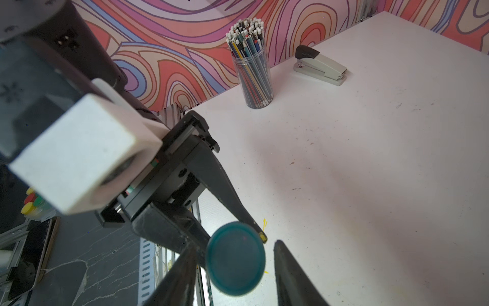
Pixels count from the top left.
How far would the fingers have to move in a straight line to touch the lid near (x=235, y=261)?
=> 5 millimeters
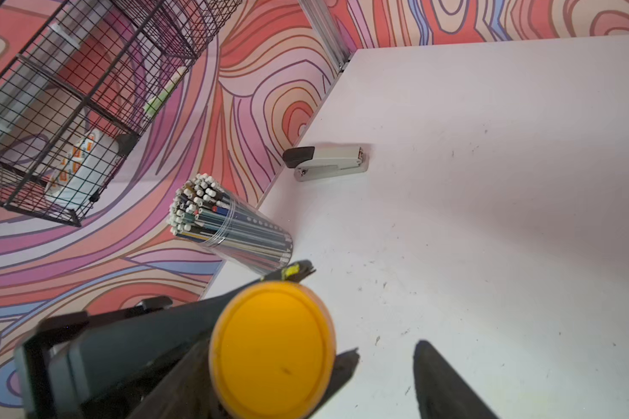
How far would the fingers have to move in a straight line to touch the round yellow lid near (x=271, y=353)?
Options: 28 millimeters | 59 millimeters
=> 28 millimeters
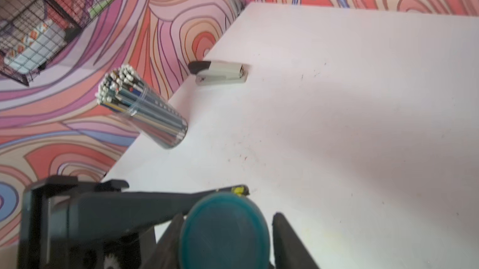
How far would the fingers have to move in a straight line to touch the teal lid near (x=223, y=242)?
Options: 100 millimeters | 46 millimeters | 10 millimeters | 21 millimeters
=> 21 millimeters
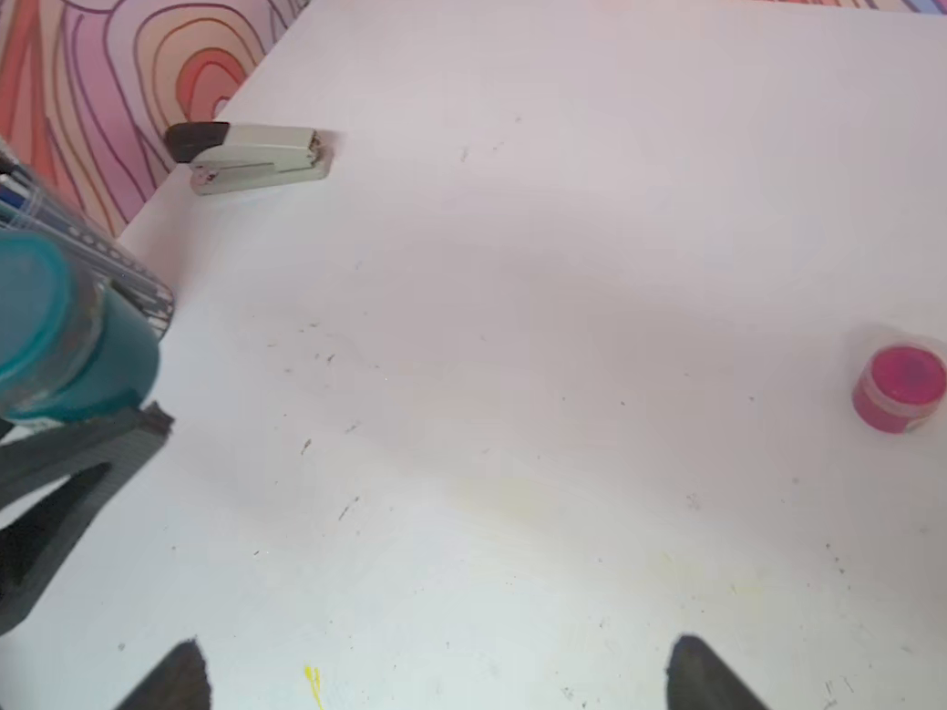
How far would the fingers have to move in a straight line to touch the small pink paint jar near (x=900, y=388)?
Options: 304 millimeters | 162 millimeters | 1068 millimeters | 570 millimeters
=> 304 millimeters
